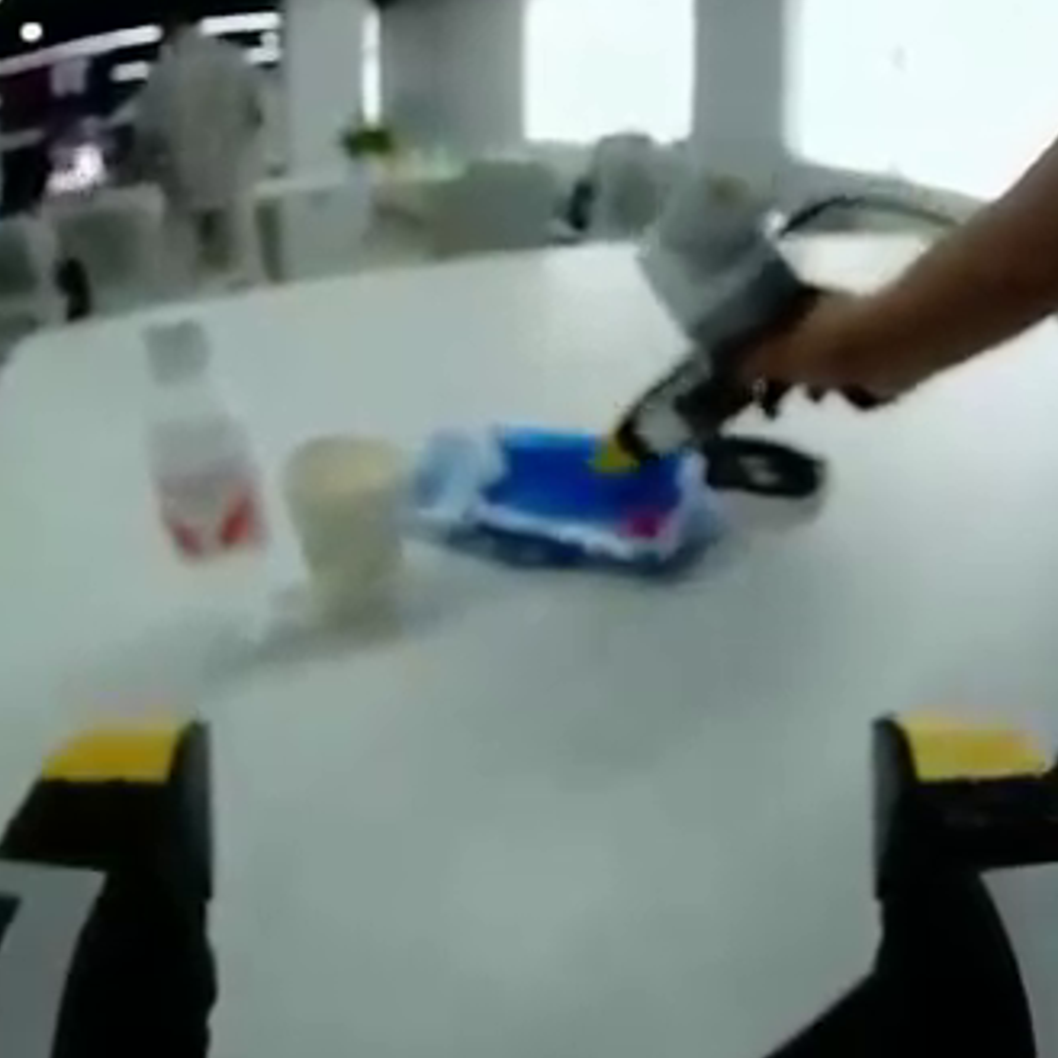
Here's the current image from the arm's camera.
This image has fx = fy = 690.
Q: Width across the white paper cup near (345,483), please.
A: 5.2 centimetres
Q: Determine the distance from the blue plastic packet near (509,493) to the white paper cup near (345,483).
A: 14.1 centimetres
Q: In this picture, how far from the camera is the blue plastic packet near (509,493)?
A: 44.9 centimetres
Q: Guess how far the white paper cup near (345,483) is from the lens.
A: 33.3 centimetres
